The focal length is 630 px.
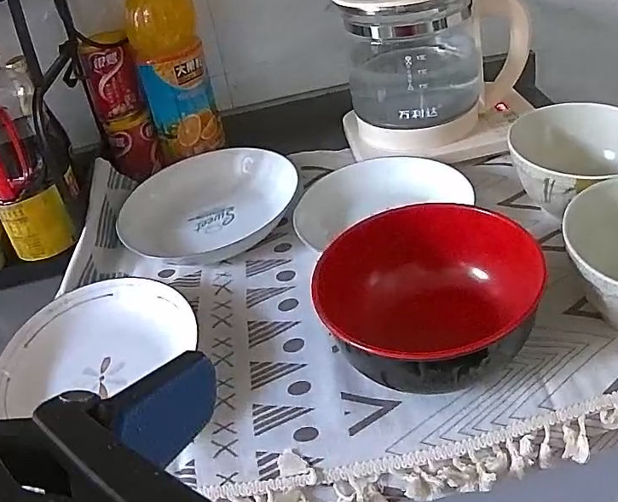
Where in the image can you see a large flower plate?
(94, 351)

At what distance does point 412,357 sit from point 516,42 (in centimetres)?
43.7

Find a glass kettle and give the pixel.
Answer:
(426,70)

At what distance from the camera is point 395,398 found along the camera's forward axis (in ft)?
1.503

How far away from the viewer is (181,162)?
0.735 m

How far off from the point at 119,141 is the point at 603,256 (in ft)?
1.849

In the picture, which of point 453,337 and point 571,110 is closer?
point 453,337

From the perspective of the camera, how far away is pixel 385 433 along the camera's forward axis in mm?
436

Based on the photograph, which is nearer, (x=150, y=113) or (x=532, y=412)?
(x=532, y=412)

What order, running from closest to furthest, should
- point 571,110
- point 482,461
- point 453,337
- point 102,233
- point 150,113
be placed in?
point 482,461
point 453,337
point 571,110
point 102,233
point 150,113

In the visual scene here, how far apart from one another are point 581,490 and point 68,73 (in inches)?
27.30

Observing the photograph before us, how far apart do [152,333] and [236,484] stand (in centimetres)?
17.8

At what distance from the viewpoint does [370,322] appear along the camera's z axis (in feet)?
1.601

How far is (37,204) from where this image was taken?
0.630 meters

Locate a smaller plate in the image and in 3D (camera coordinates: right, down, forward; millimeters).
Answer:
(375, 189), at (69, -64, 661)

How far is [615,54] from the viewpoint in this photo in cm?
83.5

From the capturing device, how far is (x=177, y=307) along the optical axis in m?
0.546

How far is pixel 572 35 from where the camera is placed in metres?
0.810

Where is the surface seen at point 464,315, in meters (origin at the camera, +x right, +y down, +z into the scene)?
(0.119, 0.051, 0.481)

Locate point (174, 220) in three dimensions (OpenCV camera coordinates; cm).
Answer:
(-15.3, -3.3, 70.8)
